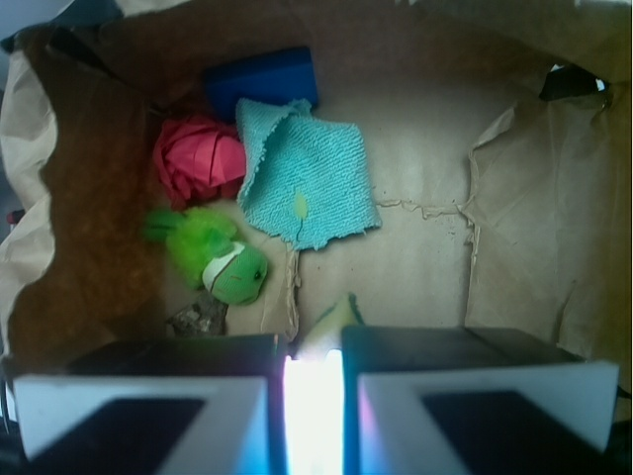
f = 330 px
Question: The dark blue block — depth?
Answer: Around 166 millimeters

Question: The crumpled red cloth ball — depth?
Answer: Around 165 millimeters

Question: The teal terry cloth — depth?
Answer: Around 184 millimeters

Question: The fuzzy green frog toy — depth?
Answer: Around 170 millimeters

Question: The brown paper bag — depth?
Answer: Around 183 millimeters

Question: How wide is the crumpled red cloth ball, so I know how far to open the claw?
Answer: Around 47 millimeters

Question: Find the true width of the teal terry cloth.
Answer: Around 66 millimeters

